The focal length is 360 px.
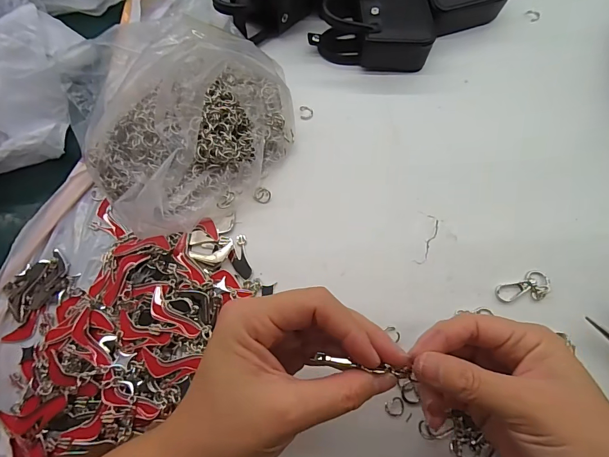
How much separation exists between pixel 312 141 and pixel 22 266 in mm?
253

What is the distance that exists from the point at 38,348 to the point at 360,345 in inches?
9.41

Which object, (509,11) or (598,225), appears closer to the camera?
(598,225)

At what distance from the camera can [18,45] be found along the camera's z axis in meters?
0.278

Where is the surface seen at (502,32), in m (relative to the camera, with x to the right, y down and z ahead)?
(0.193, -0.191, 0.349)

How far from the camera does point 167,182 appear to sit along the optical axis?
28.6 centimetres

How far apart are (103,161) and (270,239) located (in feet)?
0.478

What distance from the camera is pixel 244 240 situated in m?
0.286

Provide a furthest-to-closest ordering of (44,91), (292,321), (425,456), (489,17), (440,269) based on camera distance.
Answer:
1. (489,17)
2. (44,91)
3. (440,269)
4. (425,456)
5. (292,321)

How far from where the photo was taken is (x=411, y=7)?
0.315m

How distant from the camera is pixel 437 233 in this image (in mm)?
283

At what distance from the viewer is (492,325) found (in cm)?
19.5

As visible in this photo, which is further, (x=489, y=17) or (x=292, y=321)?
(x=489, y=17)

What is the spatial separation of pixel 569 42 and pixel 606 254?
0.209m

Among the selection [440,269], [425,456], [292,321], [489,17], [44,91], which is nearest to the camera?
[292,321]

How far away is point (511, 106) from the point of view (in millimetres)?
313

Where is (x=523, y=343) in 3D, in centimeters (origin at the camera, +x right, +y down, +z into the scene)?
(11.7, 6.1, 19.1)

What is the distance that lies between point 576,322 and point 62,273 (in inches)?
15.18

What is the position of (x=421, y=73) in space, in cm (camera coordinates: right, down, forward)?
(10.9, -14.5, 33.4)

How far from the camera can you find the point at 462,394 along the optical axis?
0.575 feet

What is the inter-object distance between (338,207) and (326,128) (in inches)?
3.04

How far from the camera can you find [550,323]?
0.841 feet
